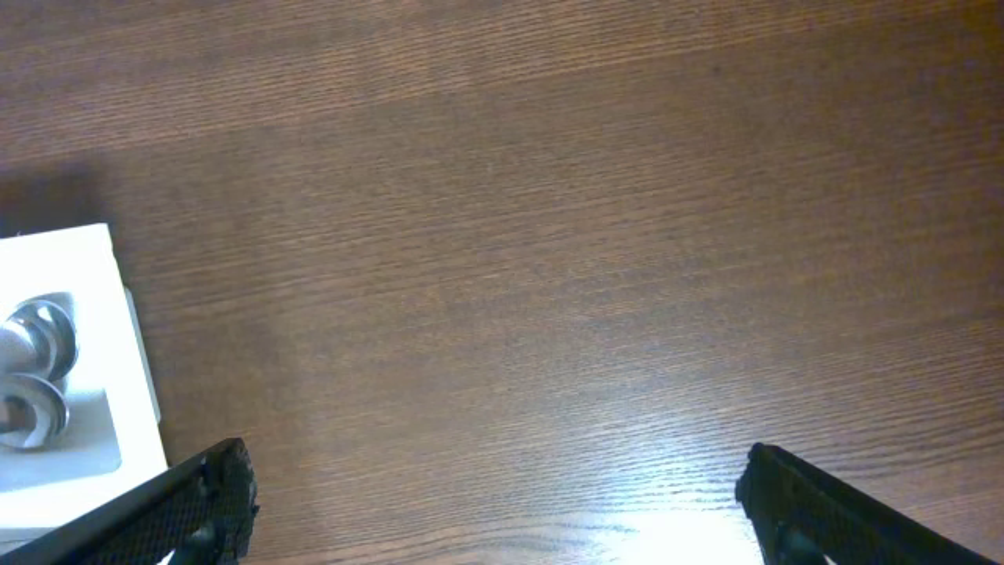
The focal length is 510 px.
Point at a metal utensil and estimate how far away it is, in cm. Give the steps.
Position in the image: (33, 405)
Endpoints: (34, 377), (34, 448)
Apparent span = 448 - 377 = 71 px
Physical span ≈ 3.5 cm
Distance = focal length · physical span / apparent span = 510 · 3.5 / 71 = 25.1 cm
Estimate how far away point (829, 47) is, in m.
0.296
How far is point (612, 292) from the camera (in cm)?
29.6
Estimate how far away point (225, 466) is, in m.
0.085
